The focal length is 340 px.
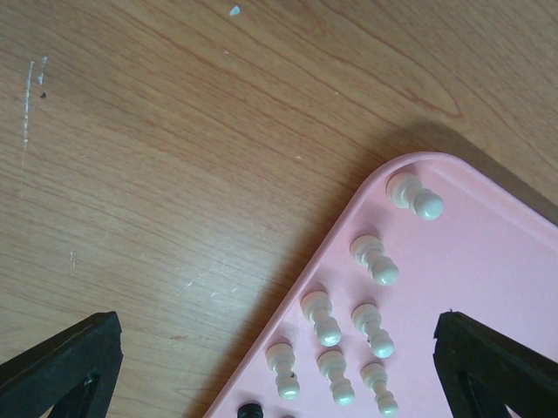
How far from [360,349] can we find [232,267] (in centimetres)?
9.6

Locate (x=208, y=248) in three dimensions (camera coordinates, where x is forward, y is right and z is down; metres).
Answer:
(0.163, -0.032, 0.018)

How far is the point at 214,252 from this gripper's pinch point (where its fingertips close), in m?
0.076

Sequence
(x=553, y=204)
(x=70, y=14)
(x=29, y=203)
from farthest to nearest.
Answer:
(x=553, y=204) → (x=29, y=203) → (x=70, y=14)

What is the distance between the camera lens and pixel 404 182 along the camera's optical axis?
0.503 ft

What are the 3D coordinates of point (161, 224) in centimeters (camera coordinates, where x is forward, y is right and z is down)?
(15.4, -5.2, 0.6)

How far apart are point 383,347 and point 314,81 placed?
128mm

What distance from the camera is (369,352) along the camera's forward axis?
204 millimetres

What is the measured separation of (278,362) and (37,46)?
175 mm

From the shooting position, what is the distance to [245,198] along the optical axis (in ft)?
0.511

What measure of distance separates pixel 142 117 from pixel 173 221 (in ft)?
0.154

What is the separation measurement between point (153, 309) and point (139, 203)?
0.058m

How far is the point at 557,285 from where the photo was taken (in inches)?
8.12

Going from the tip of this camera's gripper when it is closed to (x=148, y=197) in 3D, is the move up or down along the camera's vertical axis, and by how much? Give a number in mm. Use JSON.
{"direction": "up", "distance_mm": 40}

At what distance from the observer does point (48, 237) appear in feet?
0.486

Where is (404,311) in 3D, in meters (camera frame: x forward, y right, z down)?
(0.195, 0.074, 0.058)

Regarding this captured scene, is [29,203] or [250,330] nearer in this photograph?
[29,203]

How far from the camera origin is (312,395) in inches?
8.32

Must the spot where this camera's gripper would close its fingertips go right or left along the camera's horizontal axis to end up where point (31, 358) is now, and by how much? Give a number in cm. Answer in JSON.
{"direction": "left", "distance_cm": 4.9}

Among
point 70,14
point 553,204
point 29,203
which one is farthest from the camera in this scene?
point 553,204

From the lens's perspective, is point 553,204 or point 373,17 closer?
point 373,17

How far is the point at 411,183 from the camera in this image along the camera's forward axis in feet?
0.499

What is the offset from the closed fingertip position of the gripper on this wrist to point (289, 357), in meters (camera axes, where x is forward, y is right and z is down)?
(0.089, 0.006, 0.045)

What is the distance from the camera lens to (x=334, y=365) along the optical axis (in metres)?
0.190

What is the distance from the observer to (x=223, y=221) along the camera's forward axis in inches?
6.23

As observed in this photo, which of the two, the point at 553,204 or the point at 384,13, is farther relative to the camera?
the point at 553,204

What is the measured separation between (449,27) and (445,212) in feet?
0.278
